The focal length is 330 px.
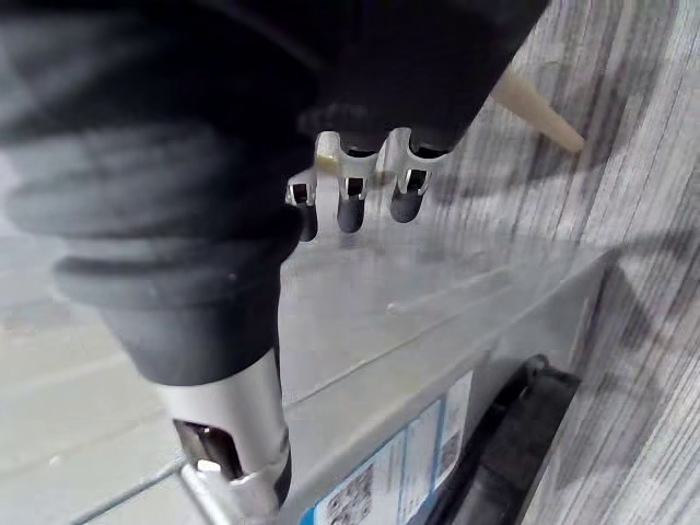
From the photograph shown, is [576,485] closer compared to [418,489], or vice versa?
[418,489]

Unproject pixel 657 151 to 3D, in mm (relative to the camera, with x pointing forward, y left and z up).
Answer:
(463, -449, 179)

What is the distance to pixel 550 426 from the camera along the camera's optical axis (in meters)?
0.230

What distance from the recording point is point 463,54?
0.067 metres

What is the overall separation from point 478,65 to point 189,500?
148 millimetres

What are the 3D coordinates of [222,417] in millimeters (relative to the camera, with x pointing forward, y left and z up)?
(67, 25, -29)

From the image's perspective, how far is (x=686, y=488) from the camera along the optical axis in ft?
1.663

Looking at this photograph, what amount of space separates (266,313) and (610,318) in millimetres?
663

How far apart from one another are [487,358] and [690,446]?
56.8cm

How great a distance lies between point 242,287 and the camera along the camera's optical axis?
0.059 metres

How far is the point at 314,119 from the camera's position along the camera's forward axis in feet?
0.207

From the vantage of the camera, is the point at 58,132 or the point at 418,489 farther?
the point at 418,489

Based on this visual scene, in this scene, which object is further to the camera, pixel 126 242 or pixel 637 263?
pixel 637 263

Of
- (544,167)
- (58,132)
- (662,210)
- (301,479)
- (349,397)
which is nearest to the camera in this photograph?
(58,132)

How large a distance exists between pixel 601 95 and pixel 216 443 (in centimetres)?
67.3

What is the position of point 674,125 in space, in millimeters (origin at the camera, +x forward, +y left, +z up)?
(445, -458, 210)

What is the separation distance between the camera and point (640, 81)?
46.1 centimetres

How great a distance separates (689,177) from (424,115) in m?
0.594

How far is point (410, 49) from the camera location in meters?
0.062

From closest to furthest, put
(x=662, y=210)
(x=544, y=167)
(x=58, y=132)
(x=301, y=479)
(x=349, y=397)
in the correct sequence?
(x=58, y=132), (x=301, y=479), (x=349, y=397), (x=662, y=210), (x=544, y=167)

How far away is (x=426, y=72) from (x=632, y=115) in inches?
23.81

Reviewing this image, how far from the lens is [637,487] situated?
55.8 cm

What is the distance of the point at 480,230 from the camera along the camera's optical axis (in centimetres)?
63.1
